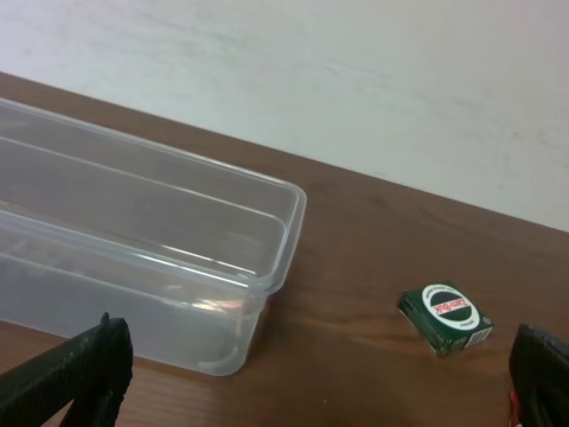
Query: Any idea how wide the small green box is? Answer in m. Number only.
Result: 0.063
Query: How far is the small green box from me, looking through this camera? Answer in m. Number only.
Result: 0.336
